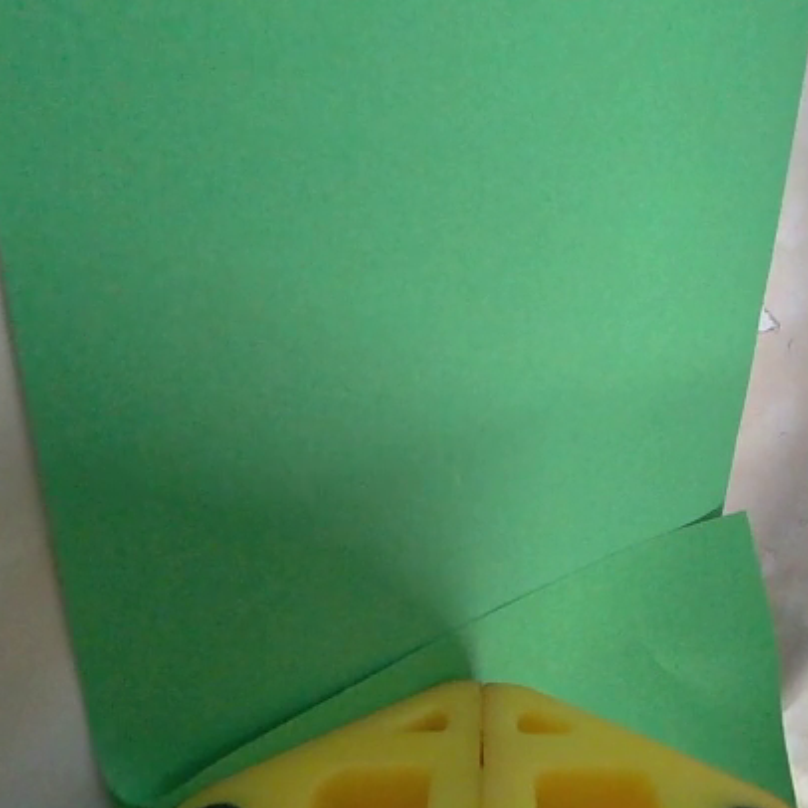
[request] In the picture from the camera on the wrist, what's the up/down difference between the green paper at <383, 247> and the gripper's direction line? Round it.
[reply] Up: 6 cm
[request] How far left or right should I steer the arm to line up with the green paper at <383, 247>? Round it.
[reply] Left: 1 cm
